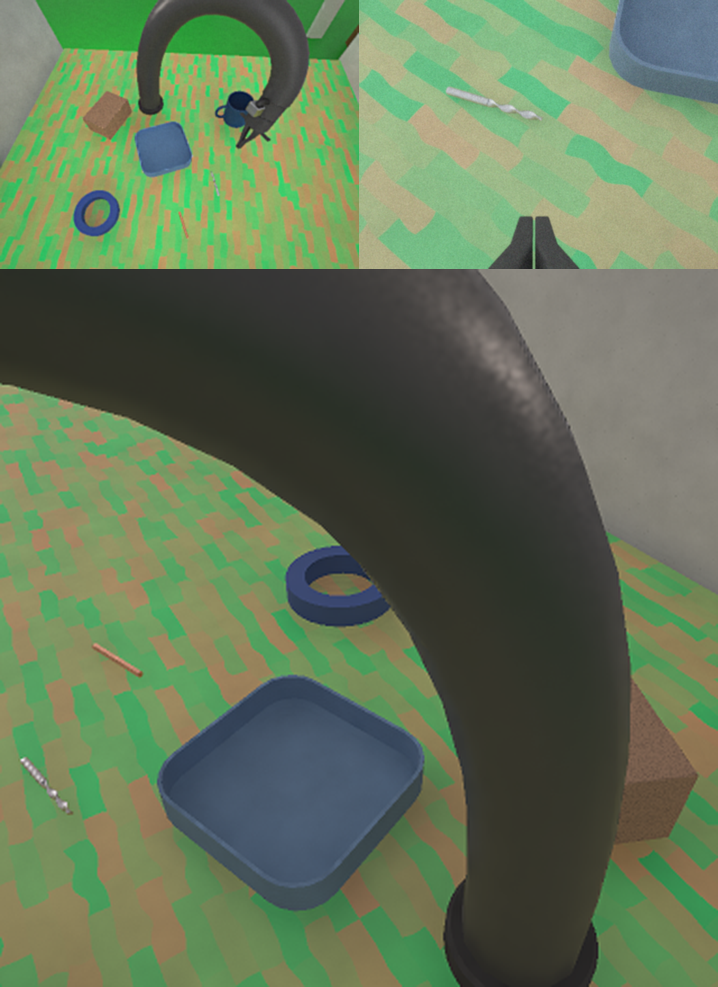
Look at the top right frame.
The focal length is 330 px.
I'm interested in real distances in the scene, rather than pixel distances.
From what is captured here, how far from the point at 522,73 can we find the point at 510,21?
0.048m

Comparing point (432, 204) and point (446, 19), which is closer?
point (432, 204)

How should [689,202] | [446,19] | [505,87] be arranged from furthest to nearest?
[446,19] → [505,87] → [689,202]

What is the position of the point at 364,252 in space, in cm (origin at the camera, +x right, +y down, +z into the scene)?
(-11.1, 7.6, 21.5)

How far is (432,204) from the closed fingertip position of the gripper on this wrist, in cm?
11.0

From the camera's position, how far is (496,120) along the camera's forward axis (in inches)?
9.48

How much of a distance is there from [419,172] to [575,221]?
4.37 inches

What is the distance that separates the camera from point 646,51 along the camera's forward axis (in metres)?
0.249

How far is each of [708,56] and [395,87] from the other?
234 mm

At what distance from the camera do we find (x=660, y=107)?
237 mm

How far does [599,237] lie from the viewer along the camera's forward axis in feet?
0.692

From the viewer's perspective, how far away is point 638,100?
0.240 m

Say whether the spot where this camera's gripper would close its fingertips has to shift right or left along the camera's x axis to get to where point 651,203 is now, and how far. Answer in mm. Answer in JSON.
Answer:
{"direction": "right", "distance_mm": 75}

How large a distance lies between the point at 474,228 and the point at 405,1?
197 mm

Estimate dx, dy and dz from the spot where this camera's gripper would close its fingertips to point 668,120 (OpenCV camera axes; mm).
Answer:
(93, -51, 97)

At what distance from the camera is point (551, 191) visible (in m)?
0.222

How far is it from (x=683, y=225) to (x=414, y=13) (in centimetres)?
25.7

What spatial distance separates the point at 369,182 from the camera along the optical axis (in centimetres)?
23.0

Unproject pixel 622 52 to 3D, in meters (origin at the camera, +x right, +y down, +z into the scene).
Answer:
(0.056, -0.055, 0.226)

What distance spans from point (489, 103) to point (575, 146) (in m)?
0.069

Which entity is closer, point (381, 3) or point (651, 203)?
point (651, 203)

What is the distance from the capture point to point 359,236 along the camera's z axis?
219 millimetres

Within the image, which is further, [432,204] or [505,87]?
[505,87]

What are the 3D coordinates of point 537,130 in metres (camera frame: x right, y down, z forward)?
(-0.001, -0.003, 0.236)

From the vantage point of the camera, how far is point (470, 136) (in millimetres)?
238

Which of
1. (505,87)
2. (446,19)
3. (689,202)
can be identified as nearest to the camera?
(689,202)
